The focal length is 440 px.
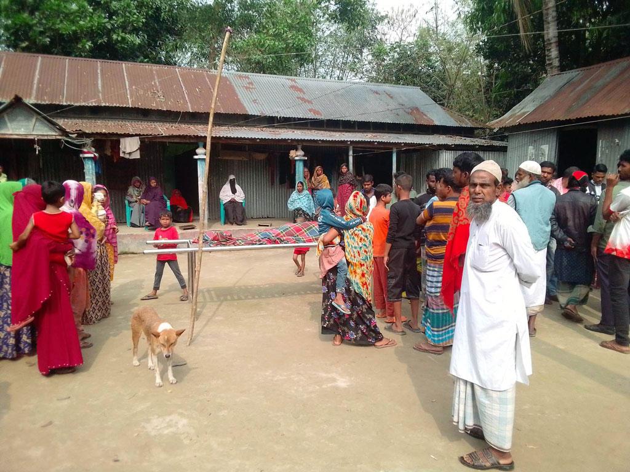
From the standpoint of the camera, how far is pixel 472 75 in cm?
2152

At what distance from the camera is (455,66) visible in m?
21.5

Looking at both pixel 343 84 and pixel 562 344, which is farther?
pixel 343 84

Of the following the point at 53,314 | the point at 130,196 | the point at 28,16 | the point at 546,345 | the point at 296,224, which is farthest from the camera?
the point at 28,16

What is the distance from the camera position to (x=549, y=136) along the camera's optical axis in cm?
1194

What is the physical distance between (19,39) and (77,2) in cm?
255

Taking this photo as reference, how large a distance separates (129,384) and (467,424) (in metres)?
2.61

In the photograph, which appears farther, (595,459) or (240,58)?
(240,58)

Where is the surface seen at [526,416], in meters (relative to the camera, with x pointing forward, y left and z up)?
(3.09, -1.48, -1.27)

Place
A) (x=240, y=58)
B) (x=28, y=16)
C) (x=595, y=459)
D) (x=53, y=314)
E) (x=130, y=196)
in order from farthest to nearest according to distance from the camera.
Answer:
(x=240, y=58) > (x=28, y=16) > (x=130, y=196) > (x=53, y=314) > (x=595, y=459)

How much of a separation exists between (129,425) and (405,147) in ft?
38.7

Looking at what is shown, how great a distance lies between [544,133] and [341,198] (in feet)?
20.8

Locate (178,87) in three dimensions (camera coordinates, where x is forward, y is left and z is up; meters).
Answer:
(13.25, 4.09, 4.46)

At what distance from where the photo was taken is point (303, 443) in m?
2.77

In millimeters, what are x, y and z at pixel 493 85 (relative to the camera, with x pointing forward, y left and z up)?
(19047, -7713, 6492)

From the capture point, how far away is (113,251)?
5660 millimetres

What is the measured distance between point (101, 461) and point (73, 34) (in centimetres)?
1733

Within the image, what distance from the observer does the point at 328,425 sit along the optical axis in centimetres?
297

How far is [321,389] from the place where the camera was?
11.4ft

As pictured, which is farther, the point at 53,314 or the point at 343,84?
the point at 343,84

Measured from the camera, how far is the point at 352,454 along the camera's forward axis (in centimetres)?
266

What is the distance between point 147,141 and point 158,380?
971 cm

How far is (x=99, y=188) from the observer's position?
5.33 metres
